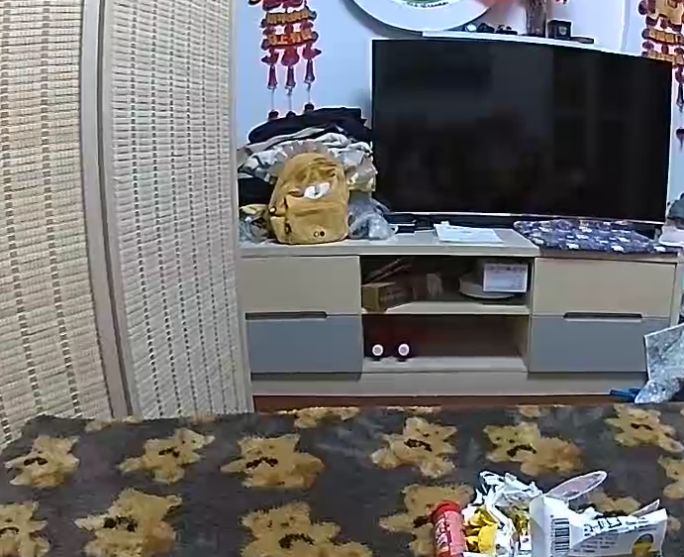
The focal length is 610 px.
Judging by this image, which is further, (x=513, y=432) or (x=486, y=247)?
(x=486, y=247)

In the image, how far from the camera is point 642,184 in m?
2.00

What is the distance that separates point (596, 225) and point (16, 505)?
1915mm

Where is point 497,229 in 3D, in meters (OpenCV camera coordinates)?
(0.505, -0.169, 1.966)

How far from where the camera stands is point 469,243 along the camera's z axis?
1.81 metres

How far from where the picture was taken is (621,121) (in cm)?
198.1

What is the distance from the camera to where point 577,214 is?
2037 millimetres

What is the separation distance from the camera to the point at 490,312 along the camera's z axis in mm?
1786

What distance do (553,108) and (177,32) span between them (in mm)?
1400

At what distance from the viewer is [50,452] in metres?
0.71

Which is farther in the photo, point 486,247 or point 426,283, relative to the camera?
point 426,283

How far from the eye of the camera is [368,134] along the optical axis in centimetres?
210.8

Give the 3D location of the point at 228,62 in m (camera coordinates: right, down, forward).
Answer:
(-0.258, -0.479, 1.278)

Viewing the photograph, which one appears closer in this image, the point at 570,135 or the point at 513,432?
the point at 513,432

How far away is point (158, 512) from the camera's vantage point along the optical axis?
573 mm

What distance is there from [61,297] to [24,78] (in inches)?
12.98

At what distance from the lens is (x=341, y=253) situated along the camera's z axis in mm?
1782

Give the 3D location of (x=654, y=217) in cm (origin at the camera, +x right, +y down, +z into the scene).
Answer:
(112.1, -25.9, 201.6)

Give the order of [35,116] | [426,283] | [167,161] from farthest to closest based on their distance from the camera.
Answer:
1. [426,283]
2. [167,161]
3. [35,116]

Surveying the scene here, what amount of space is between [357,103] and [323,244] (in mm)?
691

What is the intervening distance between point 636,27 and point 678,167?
0.59 metres

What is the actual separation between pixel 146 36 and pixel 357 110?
1244 millimetres

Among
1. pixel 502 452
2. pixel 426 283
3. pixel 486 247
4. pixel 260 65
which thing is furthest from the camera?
pixel 260 65
